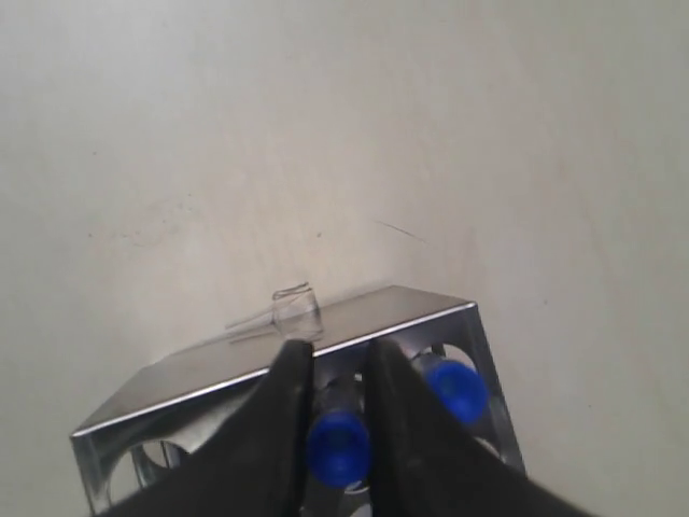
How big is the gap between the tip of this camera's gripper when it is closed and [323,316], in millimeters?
93

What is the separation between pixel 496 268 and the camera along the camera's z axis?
24.4cm

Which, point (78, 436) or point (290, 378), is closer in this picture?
point (290, 378)

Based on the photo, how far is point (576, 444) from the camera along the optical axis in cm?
24.3

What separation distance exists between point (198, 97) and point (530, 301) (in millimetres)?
173

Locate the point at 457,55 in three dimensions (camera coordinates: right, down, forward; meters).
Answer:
(0.053, -0.085, 0.249)

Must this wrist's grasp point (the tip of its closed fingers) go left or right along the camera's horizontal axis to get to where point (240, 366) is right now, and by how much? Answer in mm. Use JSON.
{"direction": "left", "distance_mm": 29}

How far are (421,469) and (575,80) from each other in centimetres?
23.9

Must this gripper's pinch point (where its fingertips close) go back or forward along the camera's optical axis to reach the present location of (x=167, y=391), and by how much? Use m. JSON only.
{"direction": "forward", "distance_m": 0.025}

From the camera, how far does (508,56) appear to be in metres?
0.253

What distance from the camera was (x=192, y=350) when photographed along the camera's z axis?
8.46 inches

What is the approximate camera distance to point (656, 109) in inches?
10.40

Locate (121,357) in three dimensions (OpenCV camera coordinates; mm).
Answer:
(-89, 48, 213)

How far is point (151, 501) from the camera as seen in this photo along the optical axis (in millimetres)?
61

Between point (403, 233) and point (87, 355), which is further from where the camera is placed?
point (403, 233)

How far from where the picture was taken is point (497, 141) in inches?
9.81

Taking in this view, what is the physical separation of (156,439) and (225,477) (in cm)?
7.7

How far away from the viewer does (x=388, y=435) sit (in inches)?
3.33

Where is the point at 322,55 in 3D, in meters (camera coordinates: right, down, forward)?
(-0.009, -0.081, 0.238)

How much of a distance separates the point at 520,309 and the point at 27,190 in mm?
216

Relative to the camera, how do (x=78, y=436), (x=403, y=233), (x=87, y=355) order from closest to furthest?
(x=78, y=436) < (x=87, y=355) < (x=403, y=233)

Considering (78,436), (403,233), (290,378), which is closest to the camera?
(290,378)

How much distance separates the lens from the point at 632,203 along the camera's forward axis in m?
0.258

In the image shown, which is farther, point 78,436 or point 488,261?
point 488,261

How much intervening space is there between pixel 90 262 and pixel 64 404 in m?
0.056

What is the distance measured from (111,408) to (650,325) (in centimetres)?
23.5

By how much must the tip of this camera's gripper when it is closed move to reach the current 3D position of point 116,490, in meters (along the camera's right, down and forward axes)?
(-0.055, 0.031, 0.012)
